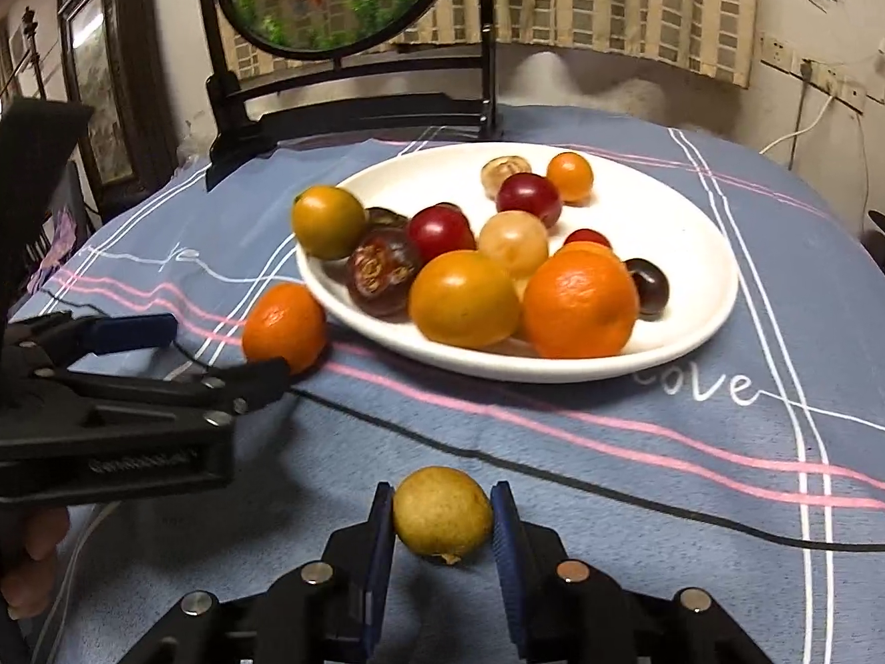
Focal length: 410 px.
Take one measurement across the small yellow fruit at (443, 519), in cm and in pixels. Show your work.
True size ≈ 2.8 cm
Opposite edges: (443, 466), (443, 563)
Apparent size = 563 − 466 = 97 px
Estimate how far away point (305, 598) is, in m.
0.07
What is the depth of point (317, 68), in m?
0.86
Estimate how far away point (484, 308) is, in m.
0.14
